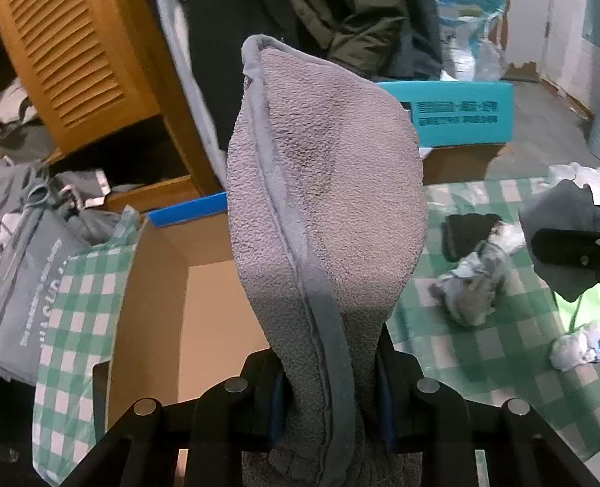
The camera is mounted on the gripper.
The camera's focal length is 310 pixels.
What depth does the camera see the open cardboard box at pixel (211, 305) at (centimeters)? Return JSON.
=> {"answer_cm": 37.0}
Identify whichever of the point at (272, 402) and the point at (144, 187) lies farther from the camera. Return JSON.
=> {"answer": "point at (144, 187)"}
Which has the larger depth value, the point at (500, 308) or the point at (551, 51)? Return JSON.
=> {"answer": "point at (551, 51)"}
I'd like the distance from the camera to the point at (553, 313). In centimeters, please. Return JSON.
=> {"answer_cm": 26.8}
